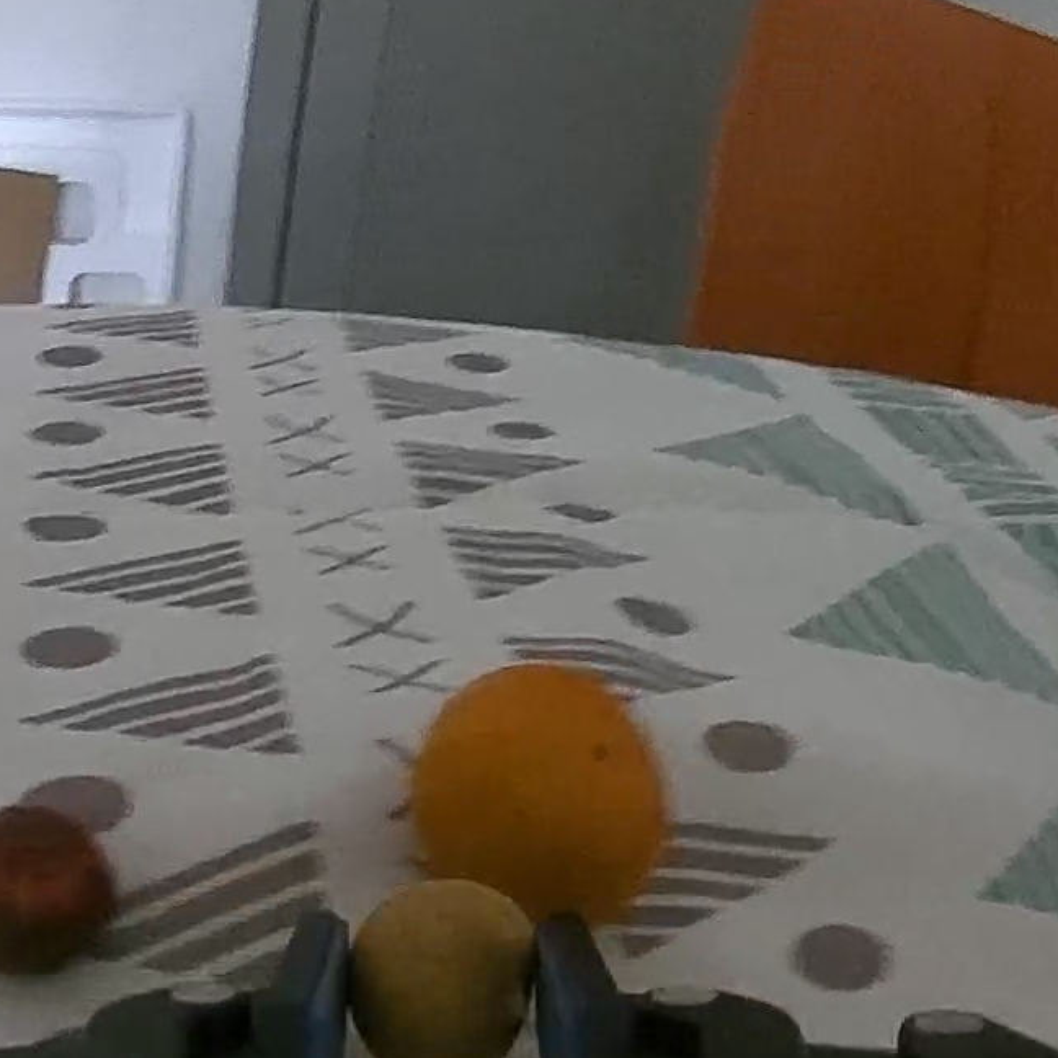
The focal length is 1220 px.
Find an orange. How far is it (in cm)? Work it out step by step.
Location: (537, 784)
Edges: (425, 736), (661, 840)
Span in pixels = √((661 − 425)² + (840 − 736)²) = 258 px
Physical span ≈ 4.0 cm
Distance from the camera = focal length × physical span ÷ span in pixels = 1220 × 4.0 ÷ 258 = 18.9 cm
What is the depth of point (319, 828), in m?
0.201
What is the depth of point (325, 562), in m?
0.271
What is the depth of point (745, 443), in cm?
36.2
